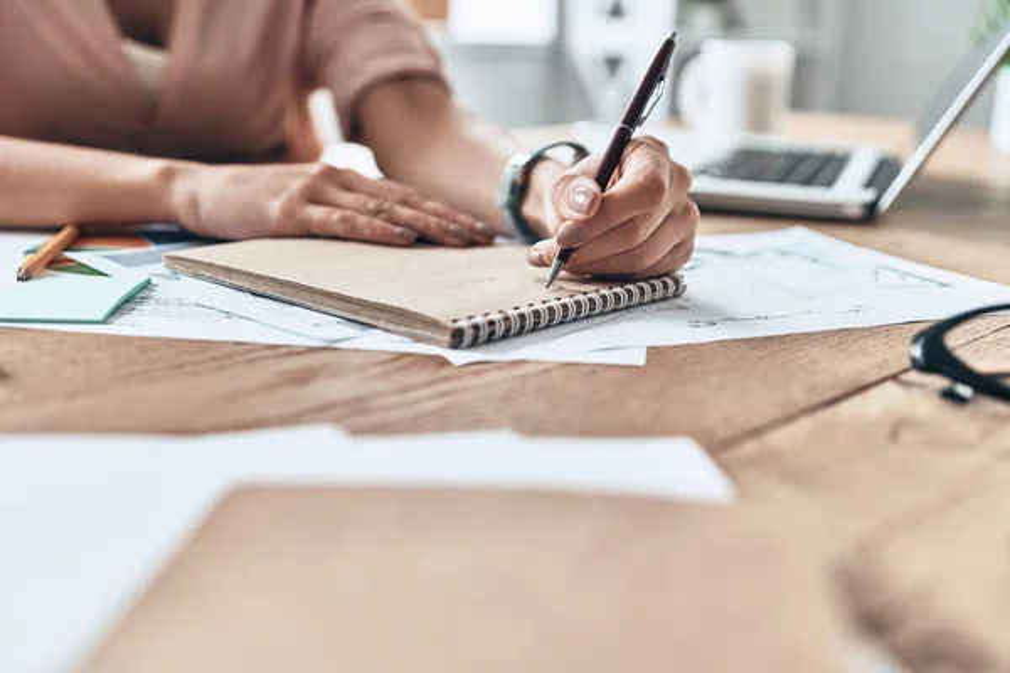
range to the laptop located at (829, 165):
108.2 cm
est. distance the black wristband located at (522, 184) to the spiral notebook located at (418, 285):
14.7 cm
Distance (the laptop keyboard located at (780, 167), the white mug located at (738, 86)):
25.7 cm
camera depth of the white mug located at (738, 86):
129.4 cm
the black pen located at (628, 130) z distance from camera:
73.8 cm
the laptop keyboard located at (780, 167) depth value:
105.5 cm
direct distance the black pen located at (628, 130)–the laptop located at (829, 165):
38.3 cm
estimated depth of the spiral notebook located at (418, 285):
70.7 cm
